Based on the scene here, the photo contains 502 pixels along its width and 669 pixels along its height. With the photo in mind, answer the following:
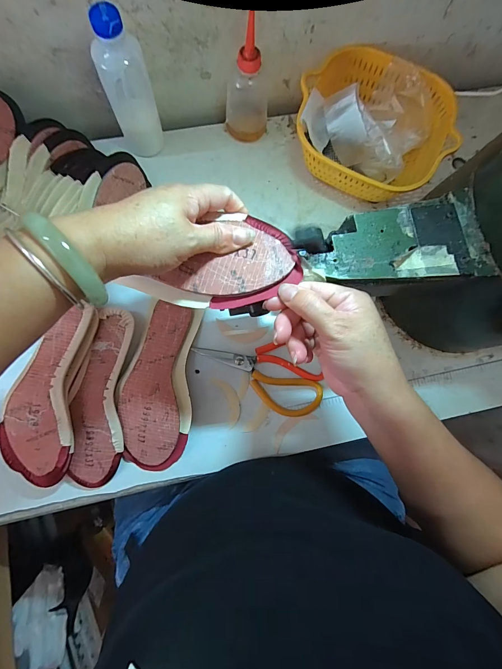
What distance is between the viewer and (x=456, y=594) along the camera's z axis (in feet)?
0.811

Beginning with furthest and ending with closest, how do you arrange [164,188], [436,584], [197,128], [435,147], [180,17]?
[197,128] > [435,147] > [180,17] > [436,584] > [164,188]

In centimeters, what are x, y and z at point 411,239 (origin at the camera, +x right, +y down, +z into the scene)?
(14.8, -8.8, 28.7)

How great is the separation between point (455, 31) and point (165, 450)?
74.2 centimetres

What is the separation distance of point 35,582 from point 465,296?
1015 mm

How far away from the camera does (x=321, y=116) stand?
1.426ft

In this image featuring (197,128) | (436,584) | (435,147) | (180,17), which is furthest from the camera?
(197,128)

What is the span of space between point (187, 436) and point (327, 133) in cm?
46.1

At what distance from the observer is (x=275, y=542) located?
296 millimetres

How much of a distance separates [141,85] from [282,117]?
23.3 centimetres

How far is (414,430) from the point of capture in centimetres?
24.8

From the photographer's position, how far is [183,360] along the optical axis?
425 millimetres

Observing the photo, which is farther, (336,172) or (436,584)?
(336,172)

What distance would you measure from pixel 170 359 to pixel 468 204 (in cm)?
37.4

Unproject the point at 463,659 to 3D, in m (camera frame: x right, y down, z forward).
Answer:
(0.157, 0.240, 0.230)

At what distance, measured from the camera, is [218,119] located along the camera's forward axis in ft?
1.672

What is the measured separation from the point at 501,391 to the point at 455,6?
21.71 inches

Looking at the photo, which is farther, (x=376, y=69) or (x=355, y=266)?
(x=376, y=69)

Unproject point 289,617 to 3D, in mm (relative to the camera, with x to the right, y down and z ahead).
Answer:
(34, 246, 270)

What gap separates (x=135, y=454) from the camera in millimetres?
405

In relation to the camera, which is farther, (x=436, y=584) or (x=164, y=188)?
(x=436, y=584)

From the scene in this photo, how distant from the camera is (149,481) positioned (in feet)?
1.346

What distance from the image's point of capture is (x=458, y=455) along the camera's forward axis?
263 millimetres
